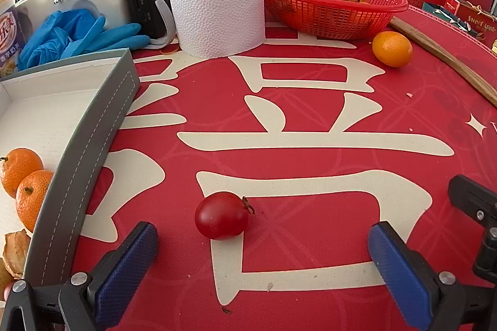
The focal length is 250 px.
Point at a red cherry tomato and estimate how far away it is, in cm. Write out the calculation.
Pixel: (222, 213)
Edges: (198, 206), (248, 226)
Span in pixels = √((248 - 198)² + (226 - 206)²) = 54 px
True span ≈ 2.3 cm
Distance = focal length × true span / span in pixels = 250 × 2.3 / 54 = 10.6 cm
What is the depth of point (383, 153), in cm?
14.1
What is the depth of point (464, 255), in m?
0.100
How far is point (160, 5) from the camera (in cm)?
17.5
